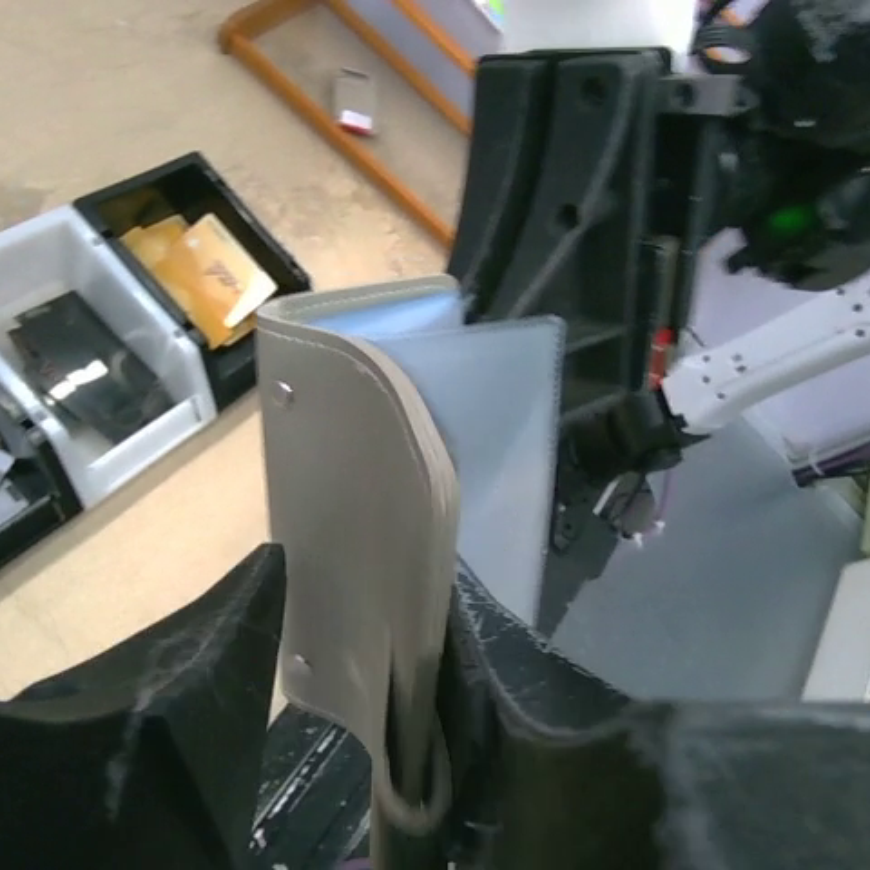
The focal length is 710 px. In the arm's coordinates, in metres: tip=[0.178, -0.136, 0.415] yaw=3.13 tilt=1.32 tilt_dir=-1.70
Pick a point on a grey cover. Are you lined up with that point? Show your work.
Grey cover: pixel (410, 417)
Where the gripper would land if lowered straight down: (357, 559)
Error right in the image ~ -0.008 m (measured parallel to the ground, though from here the point appears right of the landing spot)
Error up in the image ~ 0.013 m
Image right, in the arm's axes = (cos(yaw), sin(yaw)) = (cos(3.13), sin(3.13)) = (-1.000, 0.012)
Image up, in the arm's axes = (-sin(yaw), cos(yaw)) = (-0.012, -1.000)
Move = error right * image right + error up * image up = -0.008 * (-1.000, 0.012) + 0.013 * (-0.012, -1.000) = (0.008, -0.013) m
Target = tip + move = (0.178, -0.136) + (0.008, -0.013) = (0.186, -0.149) m
Length of the move = sqrt(0.008**2 + (-0.013)**2) = 0.015 m
Lined up (within 0.02 m)? 0.015 < 0.02, so yes
